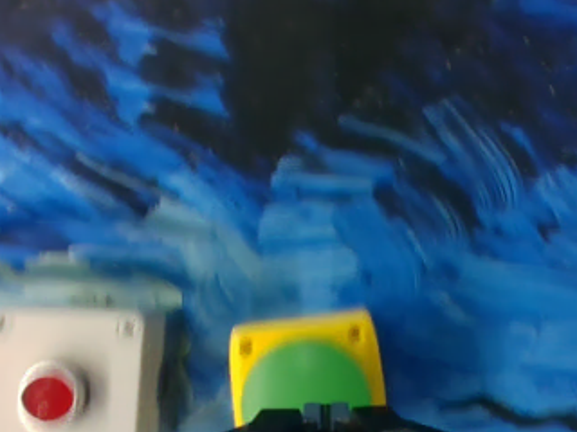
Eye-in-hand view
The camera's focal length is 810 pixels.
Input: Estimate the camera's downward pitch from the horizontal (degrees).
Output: approx. 83 degrees
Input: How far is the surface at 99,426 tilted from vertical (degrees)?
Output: approx. 86 degrees
